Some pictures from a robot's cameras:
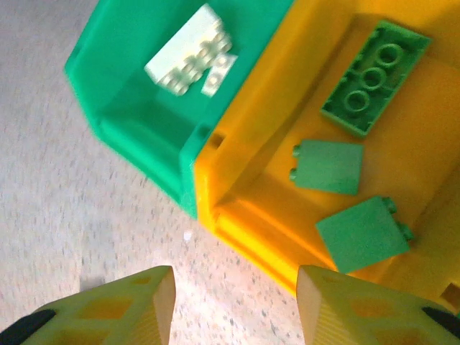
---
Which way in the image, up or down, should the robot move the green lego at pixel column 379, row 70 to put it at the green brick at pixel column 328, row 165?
down
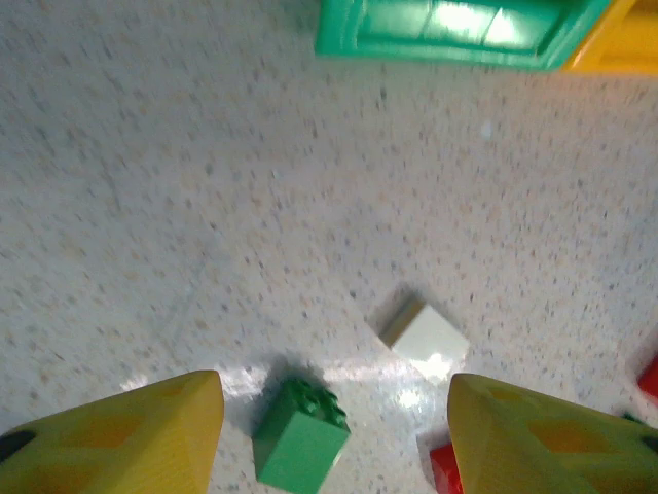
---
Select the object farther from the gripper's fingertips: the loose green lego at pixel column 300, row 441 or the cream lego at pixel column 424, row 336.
the cream lego
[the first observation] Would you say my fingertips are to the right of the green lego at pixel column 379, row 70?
no
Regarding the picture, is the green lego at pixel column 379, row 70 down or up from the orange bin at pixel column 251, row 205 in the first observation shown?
up
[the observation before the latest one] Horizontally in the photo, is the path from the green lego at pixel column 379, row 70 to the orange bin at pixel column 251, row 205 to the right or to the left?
left
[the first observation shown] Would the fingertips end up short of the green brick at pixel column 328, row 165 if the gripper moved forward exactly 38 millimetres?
yes
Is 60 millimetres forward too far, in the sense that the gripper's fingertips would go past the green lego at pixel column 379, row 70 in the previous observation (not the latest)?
no
